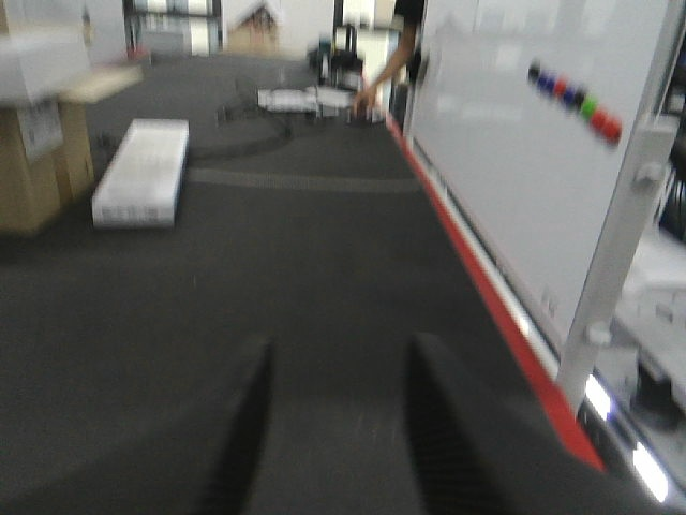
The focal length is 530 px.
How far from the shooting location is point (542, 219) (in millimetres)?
736

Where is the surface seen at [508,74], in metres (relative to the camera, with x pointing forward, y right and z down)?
(0.849, 0.265, -0.262)

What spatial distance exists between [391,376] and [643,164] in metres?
0.37

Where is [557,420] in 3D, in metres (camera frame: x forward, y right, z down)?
(0.626, 0.252, 0.212)

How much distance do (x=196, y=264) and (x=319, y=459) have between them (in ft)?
1.46

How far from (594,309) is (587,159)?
0.562ft

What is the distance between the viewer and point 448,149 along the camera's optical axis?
4.096 ft

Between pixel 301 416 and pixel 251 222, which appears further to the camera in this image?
pixel 251 222

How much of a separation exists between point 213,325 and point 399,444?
0.31 m

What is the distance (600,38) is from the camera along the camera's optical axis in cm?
57.0

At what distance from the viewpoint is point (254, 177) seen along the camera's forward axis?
1.28 m

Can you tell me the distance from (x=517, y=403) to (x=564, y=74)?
1.328 ft

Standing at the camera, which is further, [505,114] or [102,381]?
[505,114]

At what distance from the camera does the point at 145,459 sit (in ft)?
0.24

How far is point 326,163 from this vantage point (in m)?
1.42

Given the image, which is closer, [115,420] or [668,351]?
[115,420]

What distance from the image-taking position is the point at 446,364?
0.11 metres

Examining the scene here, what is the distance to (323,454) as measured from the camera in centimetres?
55.8

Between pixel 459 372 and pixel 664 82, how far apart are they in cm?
49.6

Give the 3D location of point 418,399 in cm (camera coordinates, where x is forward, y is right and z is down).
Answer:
(11.0, 1.6, 3.3)

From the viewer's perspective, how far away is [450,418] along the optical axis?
8.9cm

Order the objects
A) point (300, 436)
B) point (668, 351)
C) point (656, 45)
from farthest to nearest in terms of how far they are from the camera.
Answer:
point (668, 351) → point (300, 436) → point (656, 45)

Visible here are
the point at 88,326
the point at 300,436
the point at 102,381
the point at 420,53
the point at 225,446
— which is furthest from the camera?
the point at 420,53
